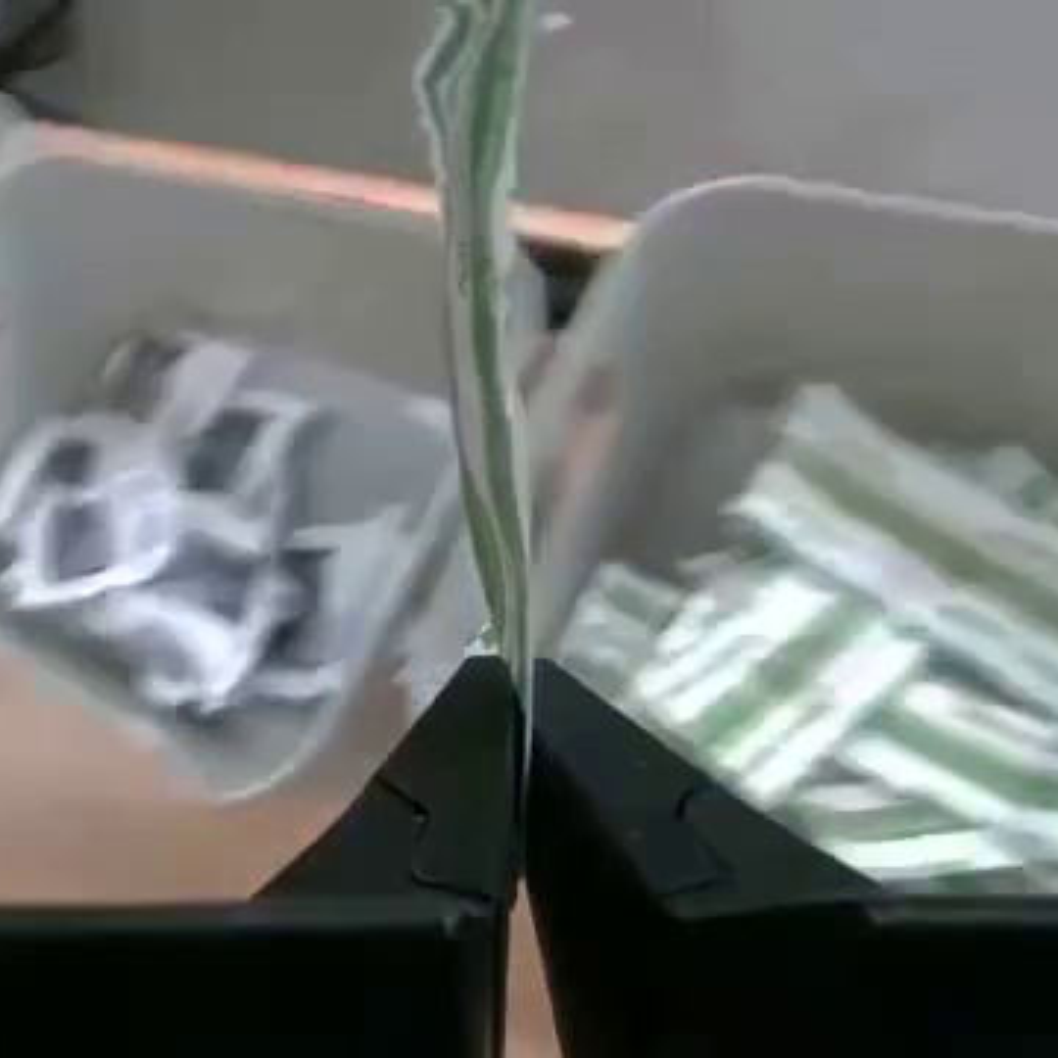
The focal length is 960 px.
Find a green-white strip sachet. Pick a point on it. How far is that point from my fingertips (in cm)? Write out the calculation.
Where the fingertips would meet: at (522, 689), depth ≈ 10.9 cm
Green-white strip sachet: at (1015, 592), depth ≈ 18.5 cm
Ahead = object depth − fingertip depth = 18.5 − 10.9 = 7.6 cm
Right of the fingertips ≈ 10.3 cm
Down from the fingertips ≈ -0.6 cm
Distance = √(ahead² + right² + down²) = √(7.6² + 10.3² + (-0.6)²) = 12.8 cm
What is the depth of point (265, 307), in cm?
30.7
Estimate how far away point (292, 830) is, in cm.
26.2
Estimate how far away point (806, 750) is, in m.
0.181
